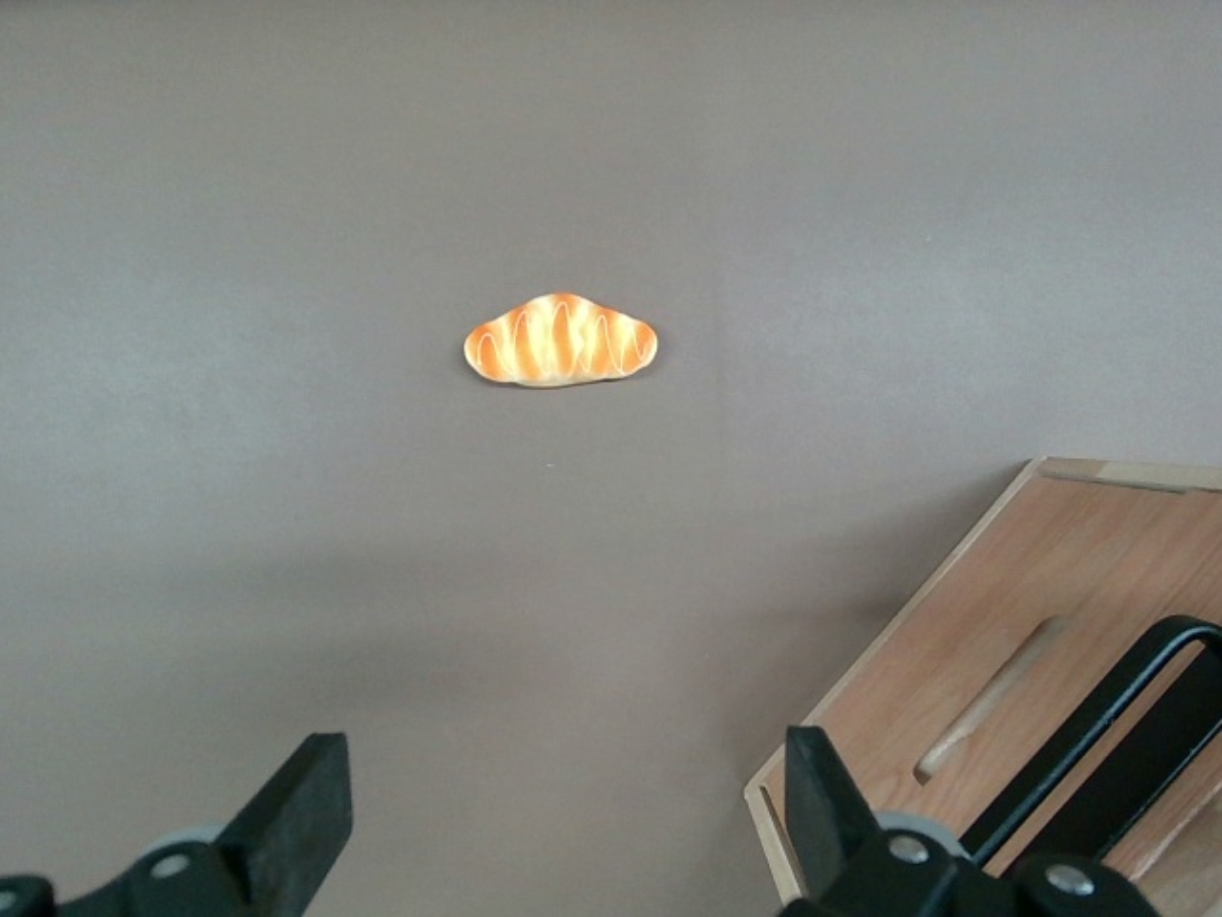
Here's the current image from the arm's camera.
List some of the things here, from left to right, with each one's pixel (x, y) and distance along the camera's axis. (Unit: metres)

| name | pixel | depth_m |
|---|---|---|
| orange toy bread | [564, 339] | 0.506 |
| wooden box | [1074, 560] | 0.427 |

